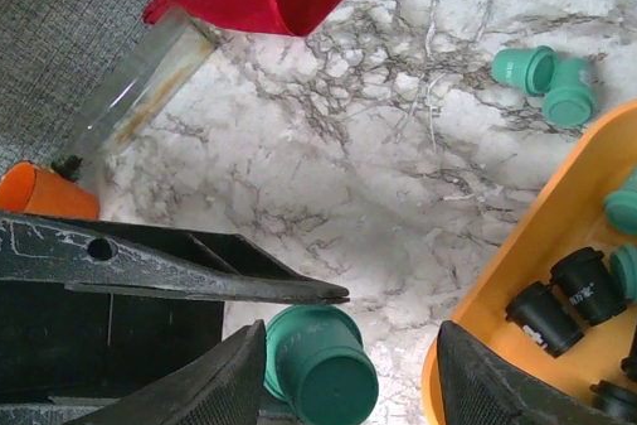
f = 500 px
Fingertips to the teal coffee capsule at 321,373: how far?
1.8 centimeters
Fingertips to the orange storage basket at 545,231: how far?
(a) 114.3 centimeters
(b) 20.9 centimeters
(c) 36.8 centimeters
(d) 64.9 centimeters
b
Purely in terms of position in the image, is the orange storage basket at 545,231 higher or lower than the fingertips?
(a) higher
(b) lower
a
